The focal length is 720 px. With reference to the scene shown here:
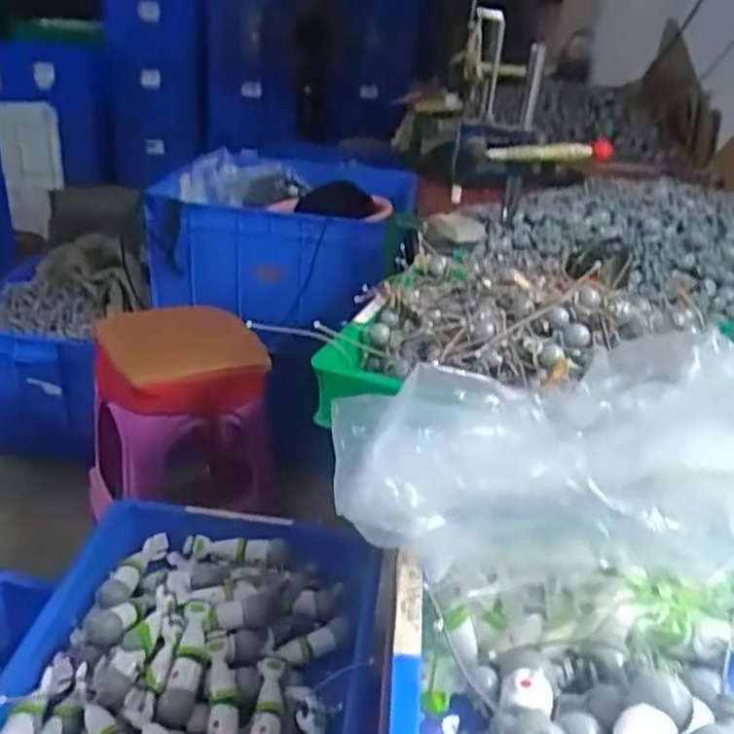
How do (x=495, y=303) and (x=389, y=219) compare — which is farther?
(x=389, y=219)

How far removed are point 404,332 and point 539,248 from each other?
0.49 metres

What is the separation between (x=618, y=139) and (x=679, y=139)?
18.6 centimetres

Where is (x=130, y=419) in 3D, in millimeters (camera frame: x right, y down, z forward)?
(-460, 102, 1412)

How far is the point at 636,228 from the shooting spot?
1230 mm

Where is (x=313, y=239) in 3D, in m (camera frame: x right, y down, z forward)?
(-0.120, -0.288, 1.640)

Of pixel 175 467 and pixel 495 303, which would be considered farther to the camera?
pixel 175 467

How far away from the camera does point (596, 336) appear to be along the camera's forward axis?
74.4 cm

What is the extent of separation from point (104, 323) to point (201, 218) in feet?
1.09

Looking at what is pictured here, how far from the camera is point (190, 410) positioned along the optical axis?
4.615ft

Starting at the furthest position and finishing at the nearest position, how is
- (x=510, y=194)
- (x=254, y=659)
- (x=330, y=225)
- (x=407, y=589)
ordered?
(x=330, y=225), (x=510, y=194), (x=254, y=659), (x=407, y=589)

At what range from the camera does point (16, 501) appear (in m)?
1.97

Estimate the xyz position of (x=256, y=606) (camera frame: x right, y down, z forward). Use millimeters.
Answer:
(-130, 282, 851)

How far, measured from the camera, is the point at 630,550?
0.49 metres

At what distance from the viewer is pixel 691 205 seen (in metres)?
1.29

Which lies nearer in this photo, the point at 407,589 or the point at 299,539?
the point at 407,589

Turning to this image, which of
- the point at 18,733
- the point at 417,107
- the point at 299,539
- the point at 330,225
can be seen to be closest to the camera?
the point at 18,733

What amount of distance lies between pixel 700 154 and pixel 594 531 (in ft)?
7.09

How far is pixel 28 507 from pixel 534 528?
1.80m

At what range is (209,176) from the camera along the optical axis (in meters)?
1.88

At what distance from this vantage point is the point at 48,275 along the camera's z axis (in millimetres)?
1922

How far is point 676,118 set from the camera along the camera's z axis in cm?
227.9

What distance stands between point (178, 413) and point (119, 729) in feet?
2.48
